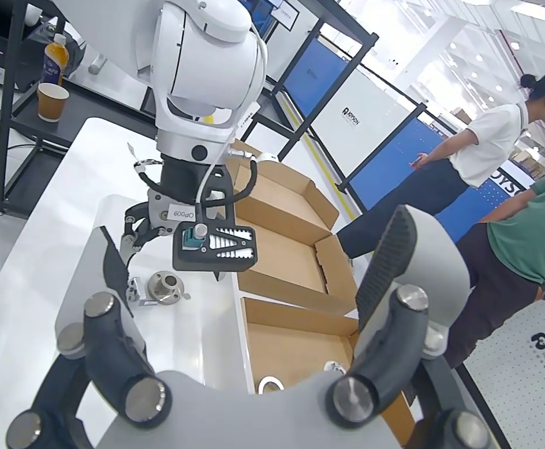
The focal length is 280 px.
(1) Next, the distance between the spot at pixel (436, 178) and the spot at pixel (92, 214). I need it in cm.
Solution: 143.8 centimeters.
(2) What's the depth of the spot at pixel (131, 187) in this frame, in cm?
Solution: 48.7 centimeters.
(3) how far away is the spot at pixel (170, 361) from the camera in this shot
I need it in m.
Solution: 0.360 meters.
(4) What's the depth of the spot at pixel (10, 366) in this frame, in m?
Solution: 0.261 meters.
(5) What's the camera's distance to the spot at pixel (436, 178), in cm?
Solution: 134.3 centimeters.
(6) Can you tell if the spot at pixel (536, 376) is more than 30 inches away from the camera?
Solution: Yes.
